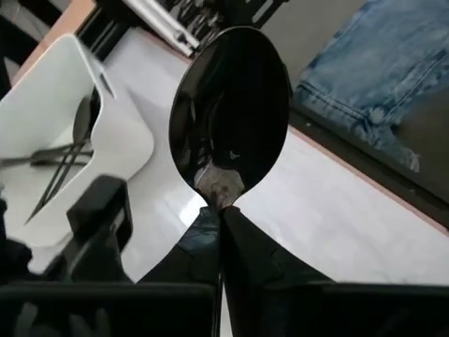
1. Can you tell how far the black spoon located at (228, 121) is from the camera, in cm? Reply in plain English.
The camera sees the black spoon located at (228, 121) at a depth of 10.0 cm.
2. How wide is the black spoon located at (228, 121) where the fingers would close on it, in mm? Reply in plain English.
The width across the black spoon located at (228, 121) works out to 48 mm.
